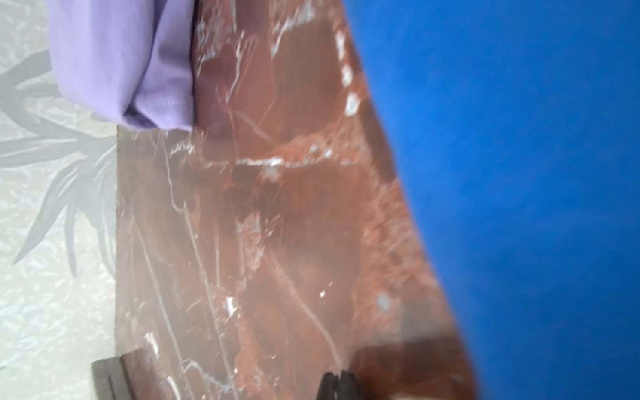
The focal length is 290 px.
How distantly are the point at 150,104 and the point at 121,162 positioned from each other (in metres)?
0.27

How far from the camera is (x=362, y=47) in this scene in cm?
9.3

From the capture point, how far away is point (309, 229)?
4.37 inches

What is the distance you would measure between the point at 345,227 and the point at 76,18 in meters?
0.22

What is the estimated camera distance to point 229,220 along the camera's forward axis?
0.16 m

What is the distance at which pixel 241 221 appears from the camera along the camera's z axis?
15.1 centimetres

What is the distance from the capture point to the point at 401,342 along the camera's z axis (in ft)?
0.26

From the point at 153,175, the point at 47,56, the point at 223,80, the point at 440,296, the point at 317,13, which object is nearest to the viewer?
the point at 440,296

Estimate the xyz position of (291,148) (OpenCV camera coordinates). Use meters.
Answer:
(-0.011, -0.019, 0.120)

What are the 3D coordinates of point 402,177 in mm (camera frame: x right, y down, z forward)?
(23, -6, 81)

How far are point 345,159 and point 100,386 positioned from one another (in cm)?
46.1

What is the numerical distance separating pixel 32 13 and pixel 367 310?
1.887 ft

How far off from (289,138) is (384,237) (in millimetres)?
59

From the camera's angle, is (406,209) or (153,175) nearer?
(406,209)

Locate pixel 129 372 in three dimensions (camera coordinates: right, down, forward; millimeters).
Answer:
(-250, 213, 383)

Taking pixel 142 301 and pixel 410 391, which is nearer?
pixel 410 391

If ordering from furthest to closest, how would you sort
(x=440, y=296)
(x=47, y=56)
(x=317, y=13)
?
(x=47, y=56), (x=317, y=13), (x=440, y=296)

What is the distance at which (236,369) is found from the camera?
15.6 cm

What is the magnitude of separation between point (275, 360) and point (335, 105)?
104 mm

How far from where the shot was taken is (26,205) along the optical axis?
0.45 metres

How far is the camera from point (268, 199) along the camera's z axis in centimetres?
13.2

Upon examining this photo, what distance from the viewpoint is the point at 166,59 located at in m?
0.19

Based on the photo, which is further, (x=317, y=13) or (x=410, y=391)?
(x=317, y=13)
